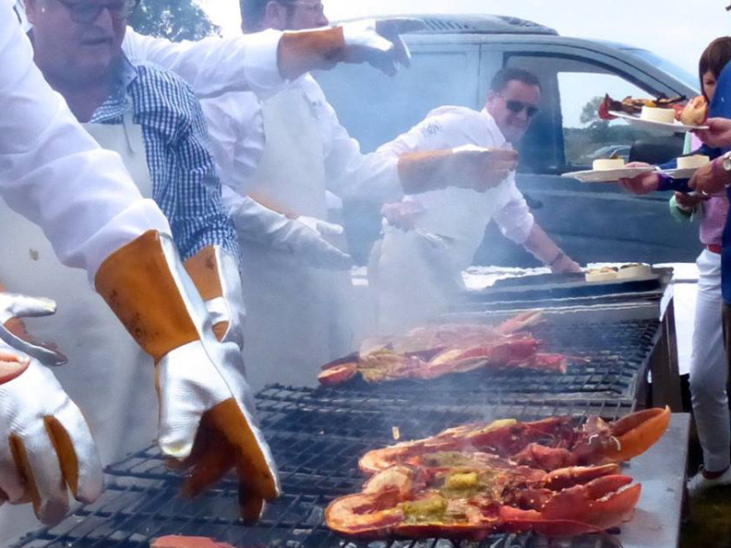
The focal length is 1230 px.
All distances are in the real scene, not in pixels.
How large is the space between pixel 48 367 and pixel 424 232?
4372 mm

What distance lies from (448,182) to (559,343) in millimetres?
1404

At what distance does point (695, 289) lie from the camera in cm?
684

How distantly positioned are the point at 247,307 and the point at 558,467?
2.61m

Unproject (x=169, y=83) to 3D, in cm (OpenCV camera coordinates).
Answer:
(-66, -64, 409)

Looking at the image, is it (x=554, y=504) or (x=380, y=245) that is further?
(x=380, y=245)

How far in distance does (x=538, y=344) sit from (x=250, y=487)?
8.32ft

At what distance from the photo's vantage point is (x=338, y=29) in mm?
4568

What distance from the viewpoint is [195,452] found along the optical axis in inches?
89.3

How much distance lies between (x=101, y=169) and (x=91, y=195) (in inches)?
3.3

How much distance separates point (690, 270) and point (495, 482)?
5020 mm

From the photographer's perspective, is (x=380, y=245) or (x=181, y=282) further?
(x=380, y=245)

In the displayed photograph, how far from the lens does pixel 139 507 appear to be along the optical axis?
2.50 m

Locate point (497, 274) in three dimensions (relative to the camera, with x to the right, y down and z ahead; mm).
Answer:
(782, 2, 7525)

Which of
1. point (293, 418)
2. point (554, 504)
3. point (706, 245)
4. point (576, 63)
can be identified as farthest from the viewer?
point (576, 63)

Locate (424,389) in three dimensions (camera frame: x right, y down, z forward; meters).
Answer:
(0.18, 0.37, 4.01)

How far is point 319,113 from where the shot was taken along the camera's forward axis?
5916 mm

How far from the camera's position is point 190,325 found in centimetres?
227

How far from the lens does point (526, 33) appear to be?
8015mm

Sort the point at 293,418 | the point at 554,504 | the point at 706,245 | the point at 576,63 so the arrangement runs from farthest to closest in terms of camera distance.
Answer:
the point at 576,63
the point at 706,245
the point at 293,418
the point at 554,504

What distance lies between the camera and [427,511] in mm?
2380

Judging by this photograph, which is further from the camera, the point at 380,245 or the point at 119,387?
the point at 380,245

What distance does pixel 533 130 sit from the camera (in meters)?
7.88
